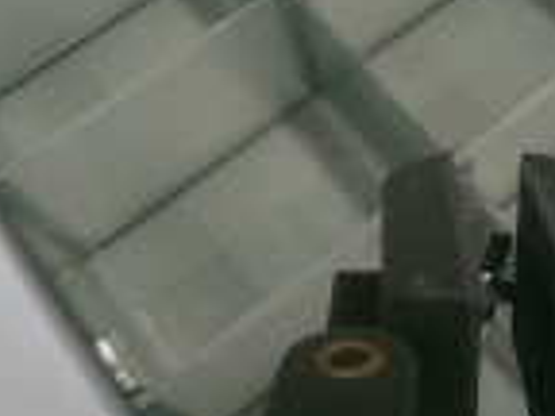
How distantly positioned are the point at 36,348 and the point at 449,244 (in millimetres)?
123

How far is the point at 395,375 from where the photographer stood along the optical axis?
6.9 centimetres

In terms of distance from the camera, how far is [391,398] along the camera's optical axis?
66 millimetres

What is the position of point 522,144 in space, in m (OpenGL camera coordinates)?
(0.045, 0.012, -0.150)

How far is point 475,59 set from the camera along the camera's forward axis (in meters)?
0.19

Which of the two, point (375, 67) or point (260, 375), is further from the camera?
point (375, 67)

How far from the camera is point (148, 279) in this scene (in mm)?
184

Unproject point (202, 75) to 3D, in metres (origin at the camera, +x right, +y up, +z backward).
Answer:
(-0.013, 0.025, -0.162)

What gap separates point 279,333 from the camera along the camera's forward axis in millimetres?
138

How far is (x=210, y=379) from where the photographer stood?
5.54 inches

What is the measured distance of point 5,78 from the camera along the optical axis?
0.670 feet

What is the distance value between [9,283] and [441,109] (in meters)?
0.10

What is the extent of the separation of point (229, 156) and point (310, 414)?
12.8 cm

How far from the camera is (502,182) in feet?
0.52

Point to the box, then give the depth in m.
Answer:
(167, 78), 0.156 m

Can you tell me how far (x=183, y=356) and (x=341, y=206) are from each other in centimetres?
4.5

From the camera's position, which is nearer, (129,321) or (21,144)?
(129,321)

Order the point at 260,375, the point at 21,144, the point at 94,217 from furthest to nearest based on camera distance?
the point at 21,144
the point at 94,217
the point at 260,375
